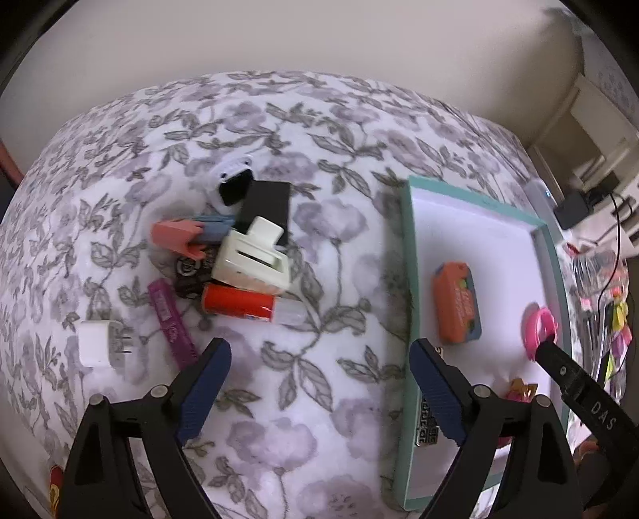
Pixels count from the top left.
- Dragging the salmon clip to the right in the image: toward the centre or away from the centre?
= toward the centre
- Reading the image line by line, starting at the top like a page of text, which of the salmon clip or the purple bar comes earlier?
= the salmon clip
